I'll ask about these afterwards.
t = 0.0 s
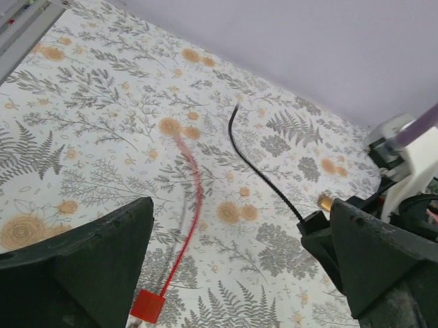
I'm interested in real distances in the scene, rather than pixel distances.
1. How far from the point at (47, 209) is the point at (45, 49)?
The segment joining the point at (45, 49) and the point at (47, 209) has a length of 11.0 in.
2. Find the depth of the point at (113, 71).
Seen from the camera, the point at (113, 71) lies at a depth of 21.3 in.
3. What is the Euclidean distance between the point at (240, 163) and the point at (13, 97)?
distance from the point at (240, 163) to the point at (13, 97) is roughly 14.3 in
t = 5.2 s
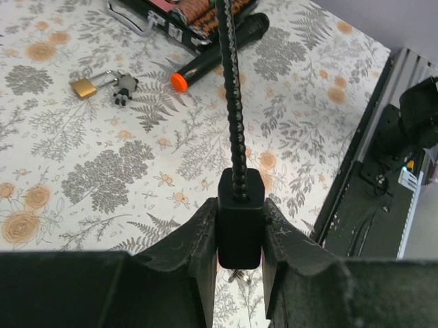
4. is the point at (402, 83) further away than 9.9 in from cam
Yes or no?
yes
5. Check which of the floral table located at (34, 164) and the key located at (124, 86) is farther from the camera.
Given the floral table located at (34, 164) and the key located at (124, 86), the farther one from the lens is the key.
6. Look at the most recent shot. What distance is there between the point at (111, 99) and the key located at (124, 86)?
The straight-line distance between the point at (111, 99) and the key located at (124, 86) is 1.2 in.
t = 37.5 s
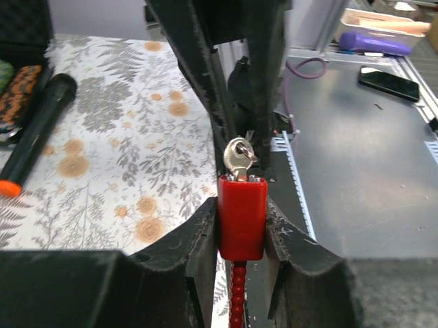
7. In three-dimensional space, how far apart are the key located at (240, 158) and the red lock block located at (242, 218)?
The straight-line distance between the key located at (240, 158) and the red lock block located at (242, 218) is 1.0 in.
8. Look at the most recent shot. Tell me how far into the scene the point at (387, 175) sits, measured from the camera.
In camera coordinates, the point at (387, 175) has a depth of 22.3 in.
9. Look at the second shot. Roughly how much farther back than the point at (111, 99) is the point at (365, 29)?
The difference in camera distance, the point at (365, 29) minus the point at (111, 99), is 8.4 in.
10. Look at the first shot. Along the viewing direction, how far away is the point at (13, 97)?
The distance between the camera and the point at (13, 97) comes out to 17.7 in.
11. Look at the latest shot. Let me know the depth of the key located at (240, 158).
The range from the camera to the key located at (240, 158) is 4.8 in.
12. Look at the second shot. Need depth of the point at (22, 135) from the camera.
From where the picture was taken, the point at (22, 135) is about 17.2 in away.
